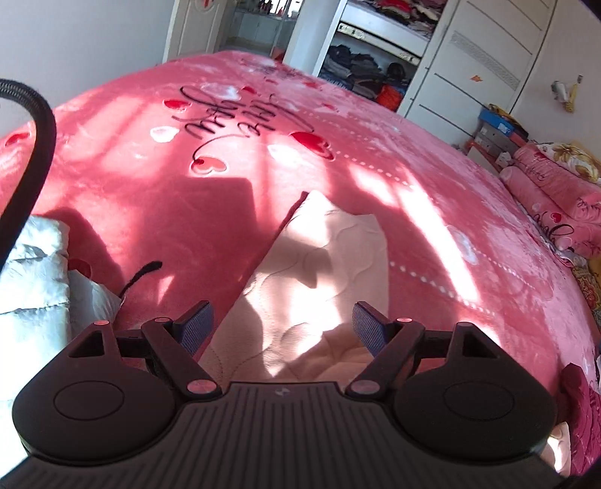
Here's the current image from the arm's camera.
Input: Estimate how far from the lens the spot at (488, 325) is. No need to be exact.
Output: 0.29m.
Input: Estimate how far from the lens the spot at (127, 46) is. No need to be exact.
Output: 1.21m.
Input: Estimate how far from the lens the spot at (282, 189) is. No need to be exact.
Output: 0.33m.
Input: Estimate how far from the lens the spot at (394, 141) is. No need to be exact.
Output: 0.68m.
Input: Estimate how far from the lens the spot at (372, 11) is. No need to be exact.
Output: 1.44m.
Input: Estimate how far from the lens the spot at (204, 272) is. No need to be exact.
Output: 0.22m.
